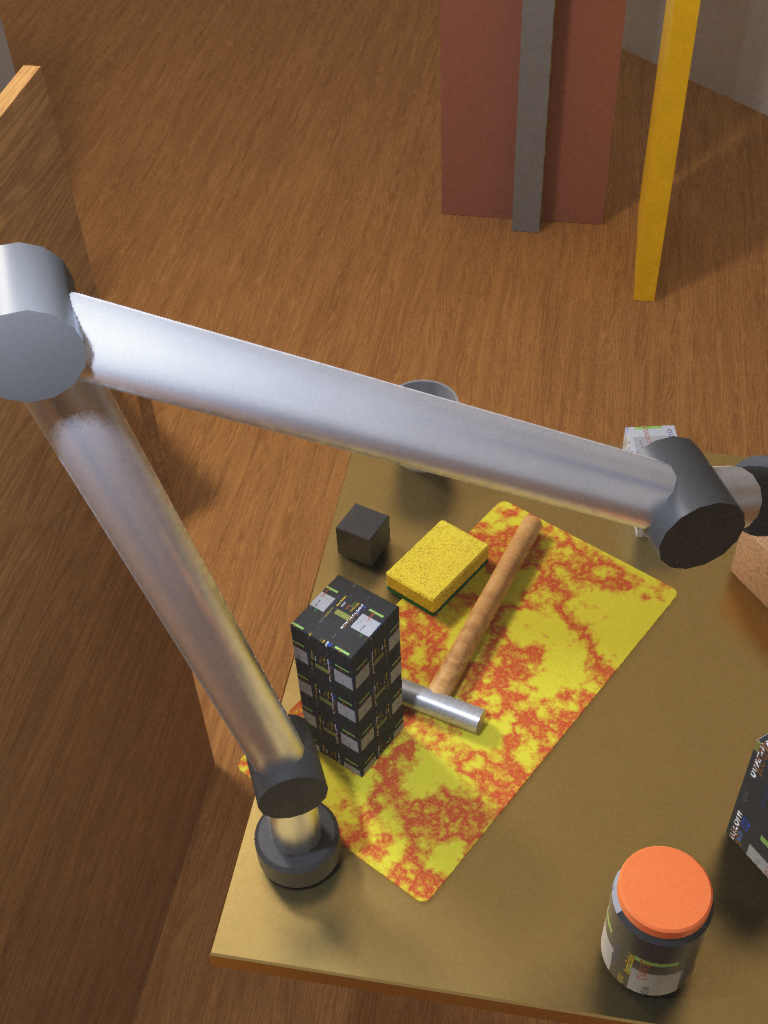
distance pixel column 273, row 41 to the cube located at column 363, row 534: 12 feet
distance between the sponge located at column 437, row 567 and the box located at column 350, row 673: 1 foot
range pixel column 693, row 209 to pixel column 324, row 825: 10 feet
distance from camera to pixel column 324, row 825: 4 feet
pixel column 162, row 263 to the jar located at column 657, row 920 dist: 9 feet
